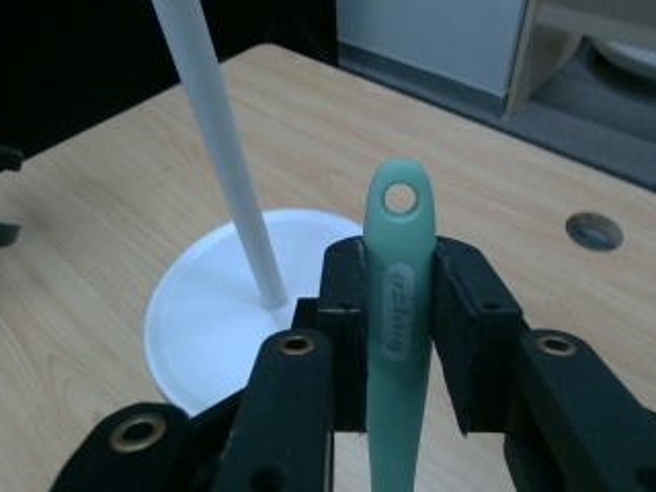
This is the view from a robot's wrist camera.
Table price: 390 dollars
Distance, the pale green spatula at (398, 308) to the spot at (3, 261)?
I'd say 0.462 metres.
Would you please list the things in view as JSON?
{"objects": ["black gripper", "green utensil handle", "white pole", "round white base", "light wood table", "round hole in the tabletop"]}
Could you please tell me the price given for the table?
The price given for the table is 390 dollars.
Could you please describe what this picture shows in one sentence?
A black robotic gripper holds a green utensil handle with a hole at its end above a light wood table, where a white pole stands on a round white base.
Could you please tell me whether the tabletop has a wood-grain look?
Yes, the tabletop has a light wood-grain look.
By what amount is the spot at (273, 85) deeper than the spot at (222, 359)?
It's 0.285 metres deeper.
